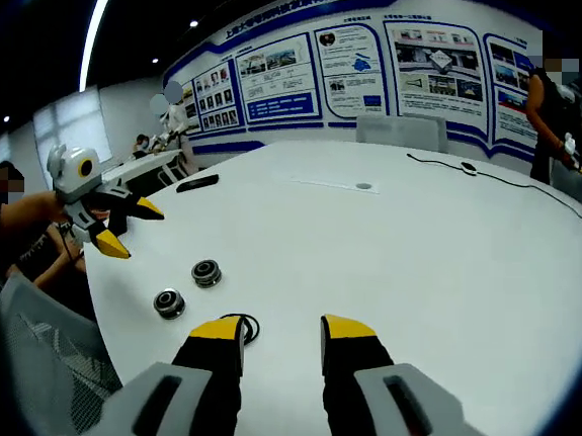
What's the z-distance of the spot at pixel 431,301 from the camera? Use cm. 20 cm
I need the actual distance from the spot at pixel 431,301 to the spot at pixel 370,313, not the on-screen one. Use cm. 8 cm
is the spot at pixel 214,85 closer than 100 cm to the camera no
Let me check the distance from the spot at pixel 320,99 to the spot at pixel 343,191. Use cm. 196 cm
